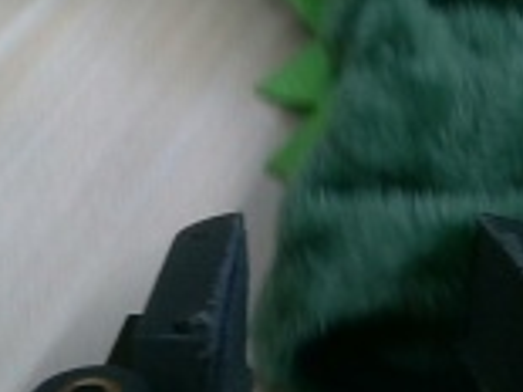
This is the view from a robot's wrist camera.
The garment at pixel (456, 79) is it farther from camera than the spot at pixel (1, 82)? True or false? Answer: False
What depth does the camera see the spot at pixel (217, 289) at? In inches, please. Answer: Roughly 3 in.
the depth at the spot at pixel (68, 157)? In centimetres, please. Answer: The spot at pixel (68, 157) sits about 14 cm away.
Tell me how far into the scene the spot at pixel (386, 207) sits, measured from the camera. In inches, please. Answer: That's 4 in.
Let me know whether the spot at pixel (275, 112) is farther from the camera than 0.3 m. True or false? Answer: False
